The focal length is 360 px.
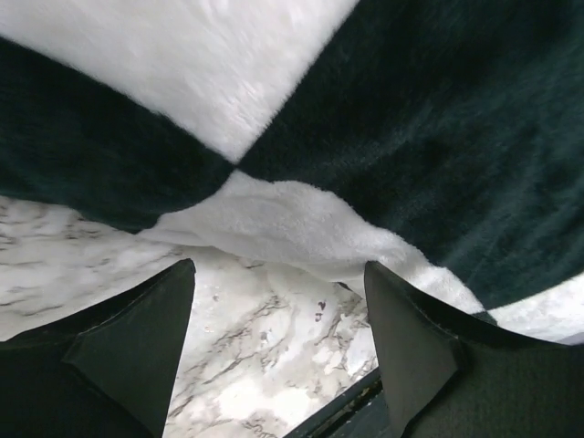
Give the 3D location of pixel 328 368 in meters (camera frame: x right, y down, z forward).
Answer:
(0.031, 0.137, 0.338)

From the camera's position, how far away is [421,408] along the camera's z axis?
84 mm

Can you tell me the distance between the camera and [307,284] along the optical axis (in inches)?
12.70

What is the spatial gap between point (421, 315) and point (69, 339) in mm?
78

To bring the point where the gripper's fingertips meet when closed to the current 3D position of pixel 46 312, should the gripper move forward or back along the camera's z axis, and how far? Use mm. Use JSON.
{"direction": "forward", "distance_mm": 39}

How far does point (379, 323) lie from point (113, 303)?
85mm

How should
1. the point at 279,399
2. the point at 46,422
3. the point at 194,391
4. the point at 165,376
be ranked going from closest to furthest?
the point at 46,422 < the point at 165,376 < the point at 194,391 < the point at 279,399

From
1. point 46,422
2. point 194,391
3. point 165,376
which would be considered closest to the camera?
point 46,422

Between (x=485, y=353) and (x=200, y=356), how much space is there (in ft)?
0.747

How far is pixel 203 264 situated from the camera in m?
0.254

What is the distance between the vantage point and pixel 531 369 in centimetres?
4.6

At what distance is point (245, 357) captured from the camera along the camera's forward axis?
27.4 cm

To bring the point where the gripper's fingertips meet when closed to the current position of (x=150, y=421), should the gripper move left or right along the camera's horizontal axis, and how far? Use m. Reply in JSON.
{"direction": "left", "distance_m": 0.036}

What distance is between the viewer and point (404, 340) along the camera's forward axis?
0.317 ft

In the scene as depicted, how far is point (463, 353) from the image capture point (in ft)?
0.206

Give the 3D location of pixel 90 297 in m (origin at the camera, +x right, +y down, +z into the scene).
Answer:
(-0.117, 0.042, 0.203)

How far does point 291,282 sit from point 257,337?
2.13 inches

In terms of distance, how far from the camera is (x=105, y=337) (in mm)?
80

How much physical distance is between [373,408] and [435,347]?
1.173 feet

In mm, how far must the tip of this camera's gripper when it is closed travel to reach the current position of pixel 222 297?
128

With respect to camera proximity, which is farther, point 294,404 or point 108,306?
point 294,404

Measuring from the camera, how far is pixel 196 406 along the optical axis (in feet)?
0.804

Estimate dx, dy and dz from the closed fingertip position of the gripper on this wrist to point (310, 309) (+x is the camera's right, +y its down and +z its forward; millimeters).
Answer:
(21, 59, 175)

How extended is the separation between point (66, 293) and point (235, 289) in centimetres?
11.2

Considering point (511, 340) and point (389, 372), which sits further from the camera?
point (389, 372)

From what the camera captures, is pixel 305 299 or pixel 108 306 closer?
pixel 108 306

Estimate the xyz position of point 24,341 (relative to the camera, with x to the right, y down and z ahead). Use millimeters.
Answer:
(-53, 23, 69)
